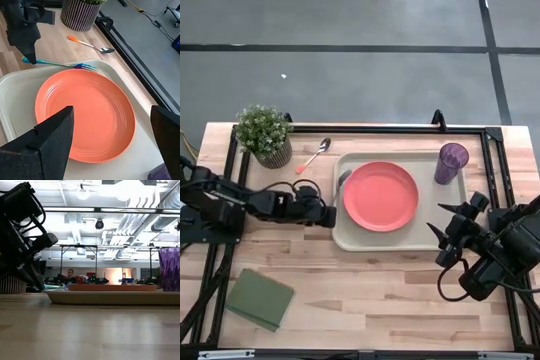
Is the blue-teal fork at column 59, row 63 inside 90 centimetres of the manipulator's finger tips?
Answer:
yes
